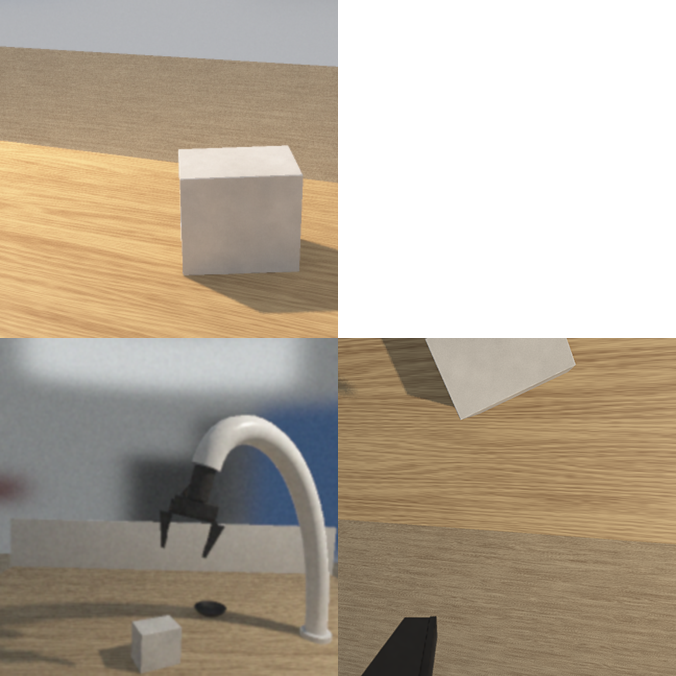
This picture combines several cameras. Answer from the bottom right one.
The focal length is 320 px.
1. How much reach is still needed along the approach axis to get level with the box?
about 22.6 cm
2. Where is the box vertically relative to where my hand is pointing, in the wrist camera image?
up by 8.4 cm
